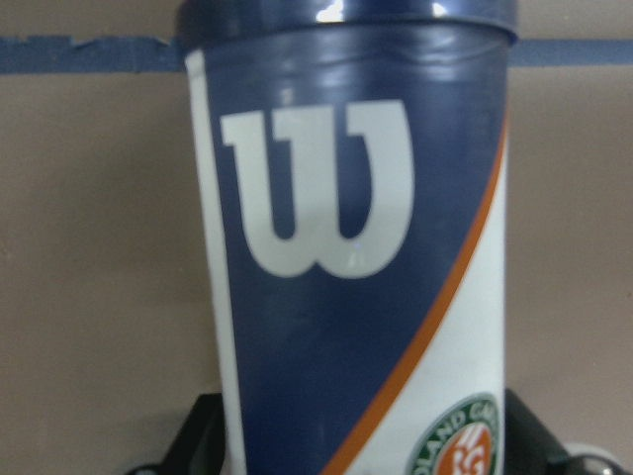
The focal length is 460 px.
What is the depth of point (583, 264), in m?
0.196
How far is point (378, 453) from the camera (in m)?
0.109
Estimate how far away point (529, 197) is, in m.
0.182
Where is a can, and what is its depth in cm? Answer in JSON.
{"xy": [350, 116], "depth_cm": 9.8}
